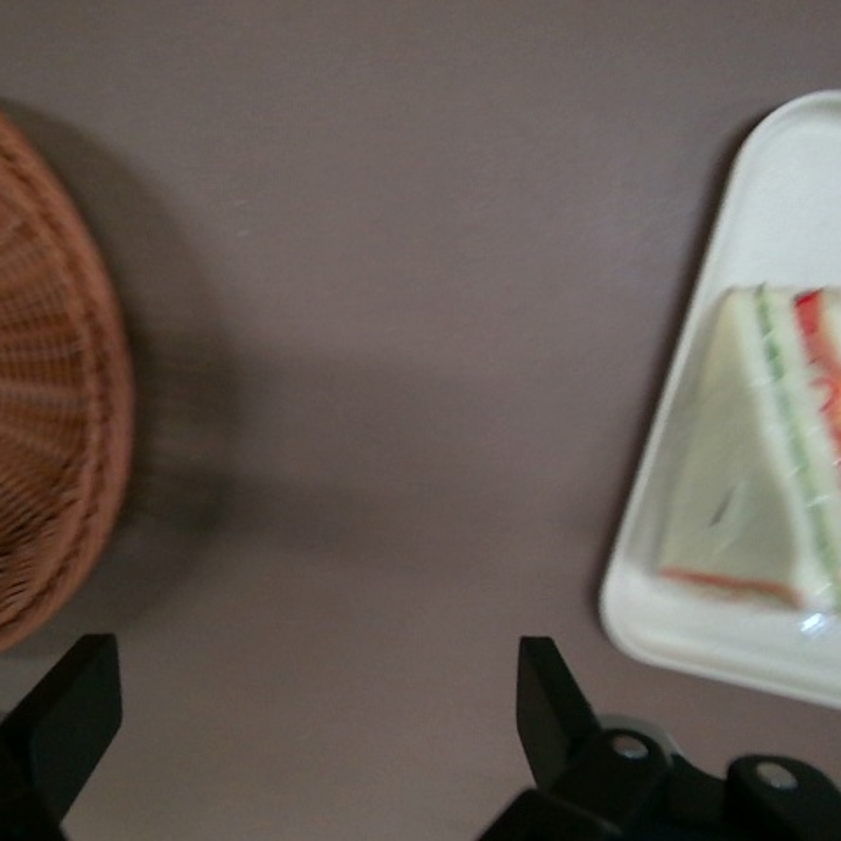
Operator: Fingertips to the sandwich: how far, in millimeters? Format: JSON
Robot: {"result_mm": 187}
